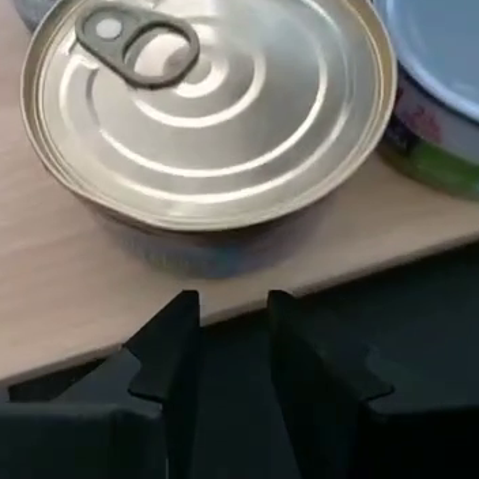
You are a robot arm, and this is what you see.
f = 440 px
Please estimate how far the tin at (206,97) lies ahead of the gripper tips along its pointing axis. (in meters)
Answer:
About 0.015 meters.
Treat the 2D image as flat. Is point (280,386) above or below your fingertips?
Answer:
Below.
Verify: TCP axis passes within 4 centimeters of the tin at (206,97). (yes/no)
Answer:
No.
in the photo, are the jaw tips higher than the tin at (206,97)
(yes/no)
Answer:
No.
